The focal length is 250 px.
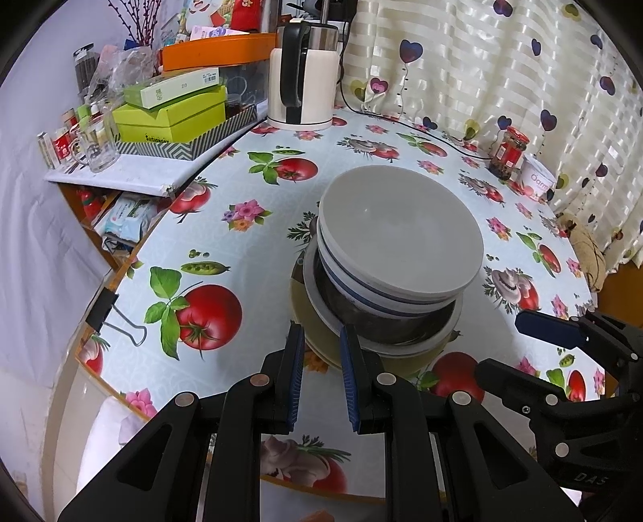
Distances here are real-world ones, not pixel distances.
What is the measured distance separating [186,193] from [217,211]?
69 millimetres

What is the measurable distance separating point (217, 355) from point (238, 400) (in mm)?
140

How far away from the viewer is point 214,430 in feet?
0.212

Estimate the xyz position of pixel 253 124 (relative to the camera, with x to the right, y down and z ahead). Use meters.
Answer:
(-0.151, -0.333, 0.483)

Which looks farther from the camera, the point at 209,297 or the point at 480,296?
the point at 480,296

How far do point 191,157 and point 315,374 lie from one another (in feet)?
1.281

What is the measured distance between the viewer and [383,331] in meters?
0.156

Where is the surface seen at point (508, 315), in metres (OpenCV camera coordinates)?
(0.232, 0.056, 0.234)

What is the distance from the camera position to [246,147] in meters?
0.385

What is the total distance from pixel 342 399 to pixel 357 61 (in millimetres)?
651

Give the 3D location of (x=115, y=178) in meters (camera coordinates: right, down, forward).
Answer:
(-0.393, -0.177, 0.331)

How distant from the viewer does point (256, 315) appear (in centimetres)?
21.4

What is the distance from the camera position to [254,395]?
0.070 metres

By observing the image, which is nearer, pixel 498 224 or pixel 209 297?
pixel 209 297

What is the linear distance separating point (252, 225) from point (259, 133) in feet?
0.869

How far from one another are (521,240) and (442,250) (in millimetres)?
336

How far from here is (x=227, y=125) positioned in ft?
1.316

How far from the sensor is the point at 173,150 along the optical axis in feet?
1.141

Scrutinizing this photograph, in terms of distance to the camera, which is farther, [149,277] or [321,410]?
[149,277]

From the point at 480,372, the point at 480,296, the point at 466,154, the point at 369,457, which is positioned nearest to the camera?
the point at 480,372

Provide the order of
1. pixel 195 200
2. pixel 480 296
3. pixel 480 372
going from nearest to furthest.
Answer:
pixel 480 372
pixel 480 296
pixel 195 200

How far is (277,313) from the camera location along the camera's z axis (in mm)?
217

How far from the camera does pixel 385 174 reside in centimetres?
16.7
